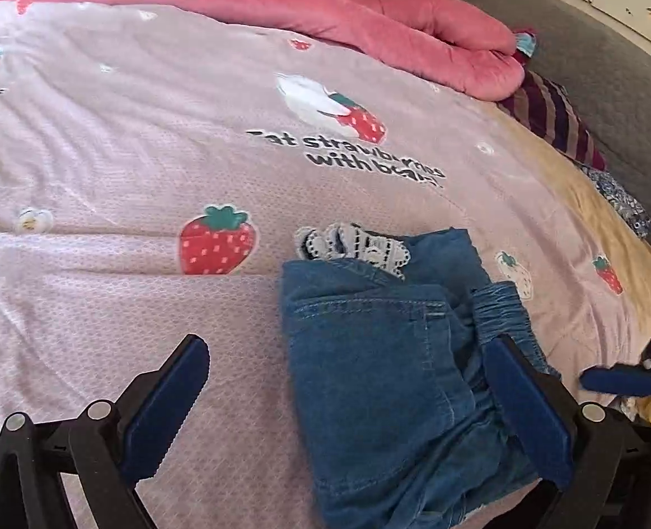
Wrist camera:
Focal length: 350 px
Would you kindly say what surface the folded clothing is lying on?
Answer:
A pale pink printed bedspread
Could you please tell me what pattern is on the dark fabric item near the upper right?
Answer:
Stripes
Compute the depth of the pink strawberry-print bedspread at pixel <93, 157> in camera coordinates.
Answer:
Roughly 23.8 centimetres.
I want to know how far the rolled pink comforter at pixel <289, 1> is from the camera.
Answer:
About 52.9 centimetres from the camera.
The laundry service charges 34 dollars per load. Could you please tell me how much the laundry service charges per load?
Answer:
34 dollars
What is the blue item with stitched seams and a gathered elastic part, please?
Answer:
A folded denim garment
